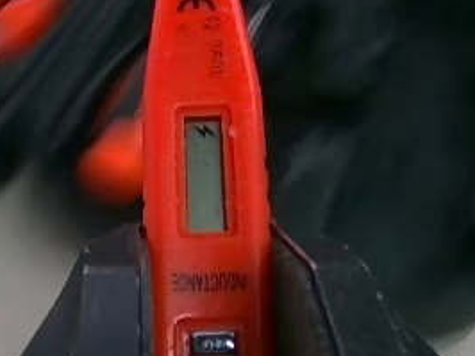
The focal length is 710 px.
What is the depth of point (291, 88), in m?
0.230
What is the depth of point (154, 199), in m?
0.090
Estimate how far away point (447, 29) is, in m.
0.250
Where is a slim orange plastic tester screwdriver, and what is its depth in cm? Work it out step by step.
Location: (206, 211)
Edges: (145, 157), (263, 152)
Size in pixels = sqrt((263 - 145)^2 + (157 - 152)^2) = 118 px
True size: about 1.5 cm
Distance = focal length * true size / size in pixels = 710 * 1.5 / 118 = 9.0 cm
